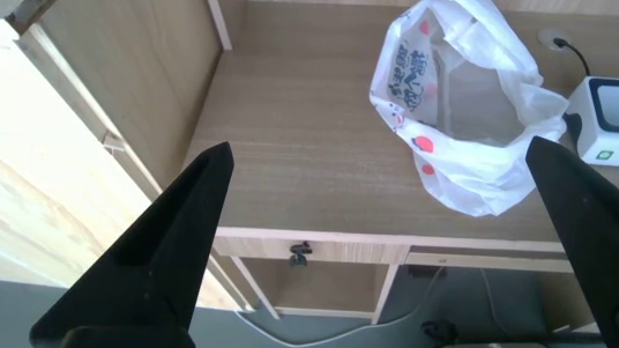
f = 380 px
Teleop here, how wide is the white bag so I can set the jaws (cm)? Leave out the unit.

27.2

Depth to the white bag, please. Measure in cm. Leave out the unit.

59.6

